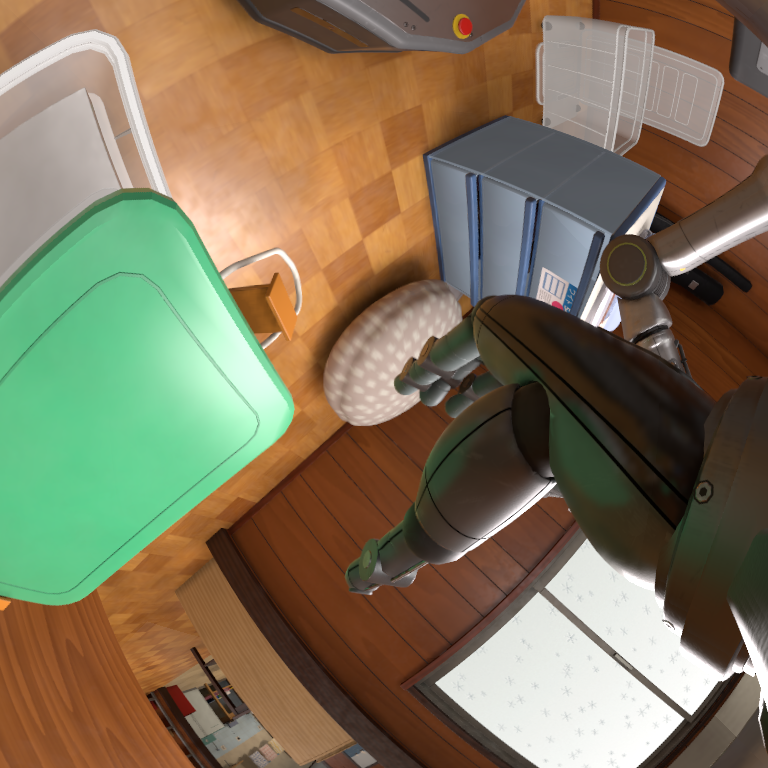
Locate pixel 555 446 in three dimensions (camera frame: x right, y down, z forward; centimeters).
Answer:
(3.9, 1.4, 7.3)

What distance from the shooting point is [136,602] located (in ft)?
3.763

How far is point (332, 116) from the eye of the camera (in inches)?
22.92

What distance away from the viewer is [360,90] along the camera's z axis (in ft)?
1.871

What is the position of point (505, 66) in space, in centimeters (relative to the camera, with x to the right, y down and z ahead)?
(37.4, -97.8, 72.0)

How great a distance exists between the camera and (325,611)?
3.613 ft

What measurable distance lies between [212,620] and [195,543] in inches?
17.00

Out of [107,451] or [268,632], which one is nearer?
[107,451]

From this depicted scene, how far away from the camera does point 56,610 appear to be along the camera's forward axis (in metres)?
0.337

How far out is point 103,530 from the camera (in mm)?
219

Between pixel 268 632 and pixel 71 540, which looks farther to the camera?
pixel 268 632

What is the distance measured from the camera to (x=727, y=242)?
295mm

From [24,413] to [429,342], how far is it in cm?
24.7

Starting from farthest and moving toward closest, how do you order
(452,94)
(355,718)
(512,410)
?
1. (355,718)
2. (452,94)
3. (512,410)

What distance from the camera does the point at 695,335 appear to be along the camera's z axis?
1249 millimetres

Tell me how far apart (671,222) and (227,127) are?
66.66 inches

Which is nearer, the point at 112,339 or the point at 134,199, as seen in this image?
the point at 134,199

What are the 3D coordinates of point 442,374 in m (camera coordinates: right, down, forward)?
(0.032, -0.005, 0.192)

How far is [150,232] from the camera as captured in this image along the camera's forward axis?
0.448 ft

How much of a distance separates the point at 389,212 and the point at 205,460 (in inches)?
32.48

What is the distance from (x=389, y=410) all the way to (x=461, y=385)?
2.684 feet

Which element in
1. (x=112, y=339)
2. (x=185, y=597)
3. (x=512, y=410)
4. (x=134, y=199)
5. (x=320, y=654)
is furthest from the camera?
(x=185, y=597)

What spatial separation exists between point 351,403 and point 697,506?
3.216 feet
